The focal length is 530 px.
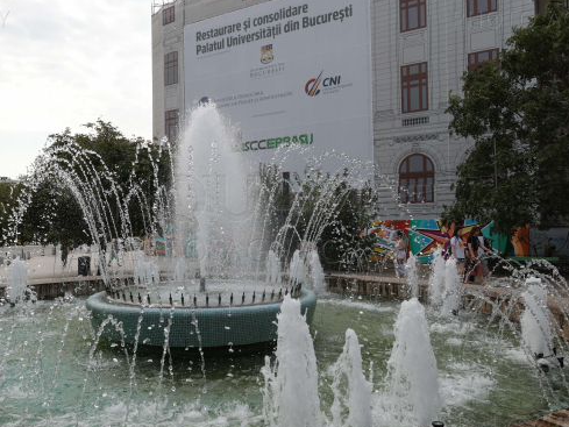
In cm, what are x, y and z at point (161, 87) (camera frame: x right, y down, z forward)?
(-808, -816, 3347)

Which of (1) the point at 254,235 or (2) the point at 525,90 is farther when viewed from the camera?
(1) the point at 254,235

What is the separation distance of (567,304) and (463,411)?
4.34 metres

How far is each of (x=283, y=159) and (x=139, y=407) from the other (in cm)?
2399

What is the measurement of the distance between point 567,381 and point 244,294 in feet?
12.9

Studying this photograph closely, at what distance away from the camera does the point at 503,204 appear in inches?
650

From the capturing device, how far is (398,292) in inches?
456

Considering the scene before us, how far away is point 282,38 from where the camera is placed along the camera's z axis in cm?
2884

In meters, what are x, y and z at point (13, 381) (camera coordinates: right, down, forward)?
(-2.91, 1.80, 5.33)

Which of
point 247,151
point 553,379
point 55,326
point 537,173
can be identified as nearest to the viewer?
point 553,379

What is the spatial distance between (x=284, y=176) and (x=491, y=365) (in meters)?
19.3

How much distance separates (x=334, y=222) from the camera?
757 inches

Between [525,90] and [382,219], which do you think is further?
[382,219]

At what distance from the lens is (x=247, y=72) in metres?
29.8

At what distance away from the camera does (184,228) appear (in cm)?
2384

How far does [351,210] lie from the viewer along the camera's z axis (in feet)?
64.6

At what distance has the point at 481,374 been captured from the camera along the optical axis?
19.7ft

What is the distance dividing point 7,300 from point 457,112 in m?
15.3

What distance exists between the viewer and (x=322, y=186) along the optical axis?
22.3m

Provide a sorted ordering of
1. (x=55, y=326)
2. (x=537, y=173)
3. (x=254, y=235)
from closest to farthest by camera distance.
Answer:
(x=55, y=326) < (x=537, y=173) < (x=254, y=235)

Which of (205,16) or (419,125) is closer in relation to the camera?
(419,125)

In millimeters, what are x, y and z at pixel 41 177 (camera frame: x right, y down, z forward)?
(-8762, -1301, 18042)

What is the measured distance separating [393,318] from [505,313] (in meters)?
1.73
